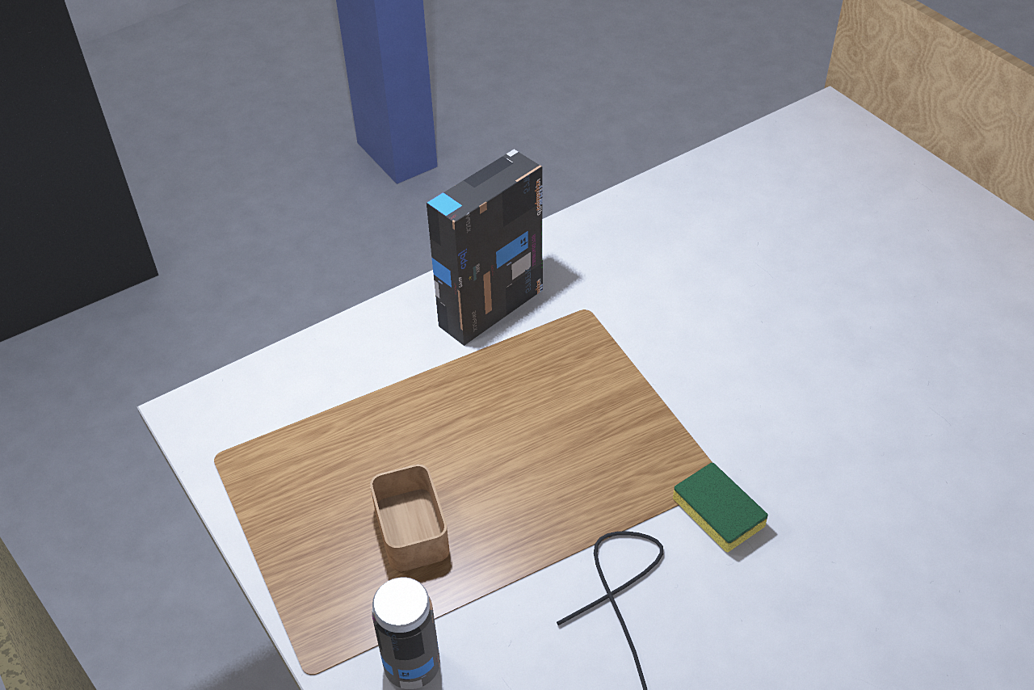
Query: Would the jar at (405, 633) be more than 3m from the camera in this shot? True or false?
Result: False.
Query: Farther one, the bin at (409, 517) or the point at (596, 181)?
Result: point at (596, 181)
Query: Is the sponge at (720, 506) more than 0.9m from where the picture was taken? True or false?
Result: True.
Query: How far are the box at (487, 245) and the point at (285, 671) from each other (m)?
Result: 1.16
Query: At what distance from the camera does the point at (266, 548) appear (m)?
Result: 1.42
Query: Estimate depth: the box at (487, 245). In m, please.
Result: 1.55
